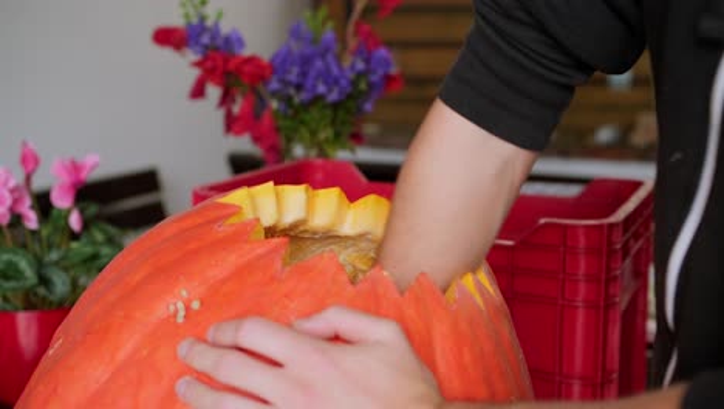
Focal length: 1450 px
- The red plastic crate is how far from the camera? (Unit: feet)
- 4.6 feet
